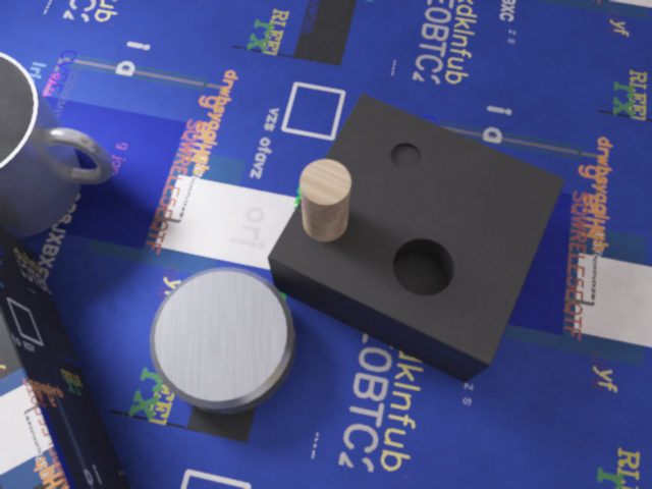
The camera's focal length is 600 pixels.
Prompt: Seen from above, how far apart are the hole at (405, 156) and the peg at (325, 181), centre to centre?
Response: approximately 0.07 m

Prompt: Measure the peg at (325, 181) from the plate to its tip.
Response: approximately 0.05 m

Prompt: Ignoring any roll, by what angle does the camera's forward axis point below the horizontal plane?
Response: approximately 68 deg

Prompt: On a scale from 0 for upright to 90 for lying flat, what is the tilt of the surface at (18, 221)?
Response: approximately 6 deg

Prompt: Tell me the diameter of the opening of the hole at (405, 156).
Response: approximately 0.02 m

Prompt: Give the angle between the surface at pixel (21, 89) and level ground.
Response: approximately 88 deg

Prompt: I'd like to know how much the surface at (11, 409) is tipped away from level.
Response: approximately 0 deg

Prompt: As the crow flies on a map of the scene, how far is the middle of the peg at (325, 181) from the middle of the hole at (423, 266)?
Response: approximately 0.06 m

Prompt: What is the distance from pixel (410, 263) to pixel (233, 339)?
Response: approximately 0.12 m

